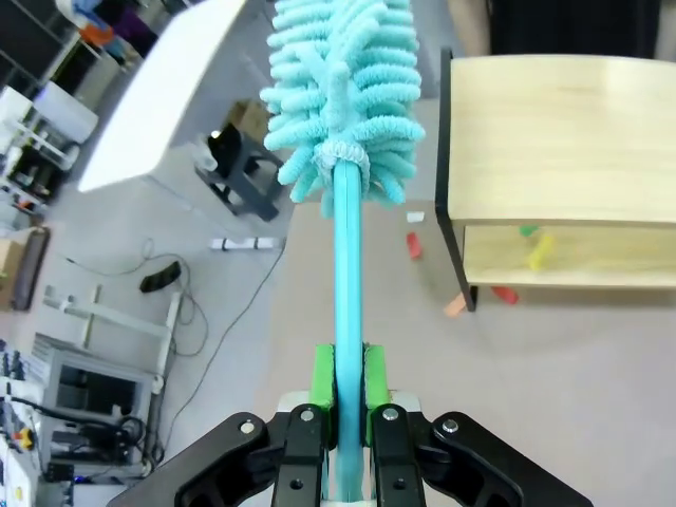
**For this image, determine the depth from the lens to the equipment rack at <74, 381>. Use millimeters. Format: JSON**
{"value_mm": 1664}

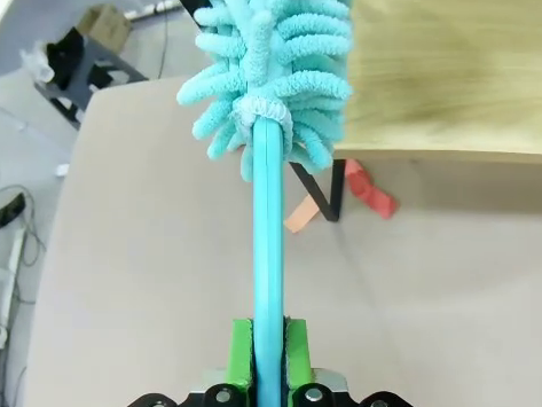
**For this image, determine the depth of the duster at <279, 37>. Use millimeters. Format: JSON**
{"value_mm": 135}

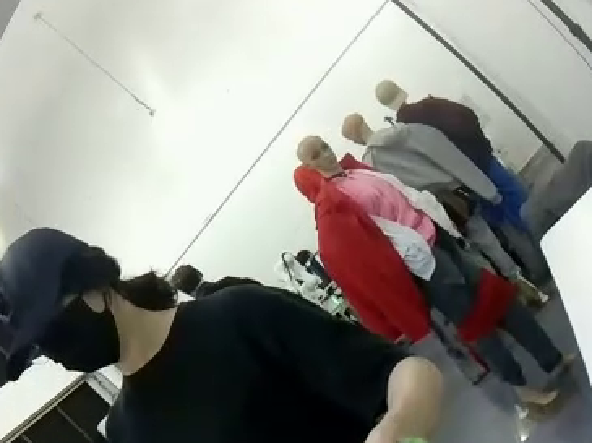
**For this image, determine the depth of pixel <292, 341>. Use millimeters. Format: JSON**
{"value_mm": 853}

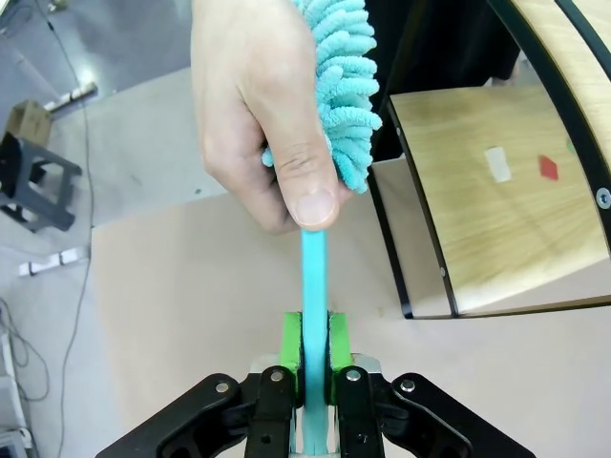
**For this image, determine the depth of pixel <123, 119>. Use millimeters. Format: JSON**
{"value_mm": 1506}

